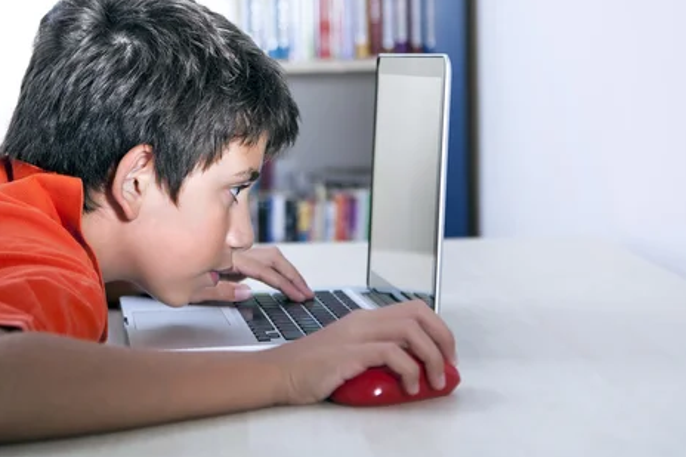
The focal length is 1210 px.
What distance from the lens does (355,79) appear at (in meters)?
2.86

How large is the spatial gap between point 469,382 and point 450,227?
170cm

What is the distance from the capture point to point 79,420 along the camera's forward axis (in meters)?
0.74

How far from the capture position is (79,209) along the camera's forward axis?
102 cm

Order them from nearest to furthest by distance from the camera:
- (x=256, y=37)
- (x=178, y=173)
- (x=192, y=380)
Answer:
(x=192, y=380), (x=178, y=173), (x=256, y=37)

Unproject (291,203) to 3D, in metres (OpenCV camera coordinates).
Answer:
(-0.11, -0.05, 2.63)

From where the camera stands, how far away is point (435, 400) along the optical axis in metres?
0.86

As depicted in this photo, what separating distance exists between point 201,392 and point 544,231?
1366 millimetres

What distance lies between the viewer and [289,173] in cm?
287

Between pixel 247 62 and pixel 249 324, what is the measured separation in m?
0.25

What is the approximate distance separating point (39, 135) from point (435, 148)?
0.38m

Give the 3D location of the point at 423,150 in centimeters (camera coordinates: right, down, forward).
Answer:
(8, -8, 119)

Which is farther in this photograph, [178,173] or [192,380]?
[178,173]

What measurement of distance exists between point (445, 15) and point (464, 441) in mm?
1875

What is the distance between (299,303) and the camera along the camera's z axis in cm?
125

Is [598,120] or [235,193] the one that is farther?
[598,120]

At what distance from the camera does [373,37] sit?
2.60 m

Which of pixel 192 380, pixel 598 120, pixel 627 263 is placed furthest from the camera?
pixel 598 120

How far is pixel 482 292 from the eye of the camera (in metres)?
1.30

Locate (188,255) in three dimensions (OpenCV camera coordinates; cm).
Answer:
(-14, 2, 111)

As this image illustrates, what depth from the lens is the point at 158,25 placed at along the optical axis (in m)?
1.14

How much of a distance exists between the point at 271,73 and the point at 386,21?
1.43m
